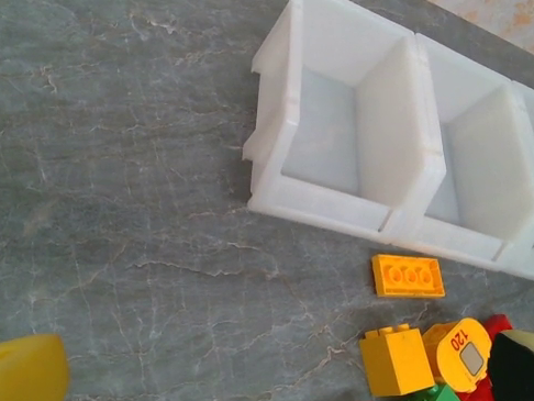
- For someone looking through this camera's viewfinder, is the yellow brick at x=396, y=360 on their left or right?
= right
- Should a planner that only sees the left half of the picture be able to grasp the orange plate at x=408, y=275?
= no
